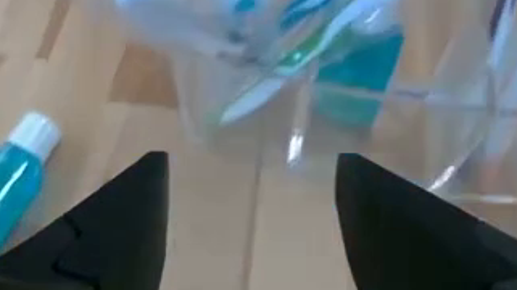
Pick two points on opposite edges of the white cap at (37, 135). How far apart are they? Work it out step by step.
True size ≈ 2.0 cm
Edges: (20, 124), (53, 146)
Apparent size = √((53 − 20)² + (146 − 124)²) = 40 px
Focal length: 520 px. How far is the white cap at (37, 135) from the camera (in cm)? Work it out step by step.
Depth = focal length × true size / apparent size = 520 × 2.0 / 40 = 26.0 cm
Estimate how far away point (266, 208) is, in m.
0.253
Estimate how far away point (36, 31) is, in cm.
32.8
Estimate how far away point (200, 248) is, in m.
0.244
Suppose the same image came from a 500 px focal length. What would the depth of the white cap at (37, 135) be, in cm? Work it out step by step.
Depth = focal length × true size / apparent size = 500 × 2.0 / 40 = 25.0 cm
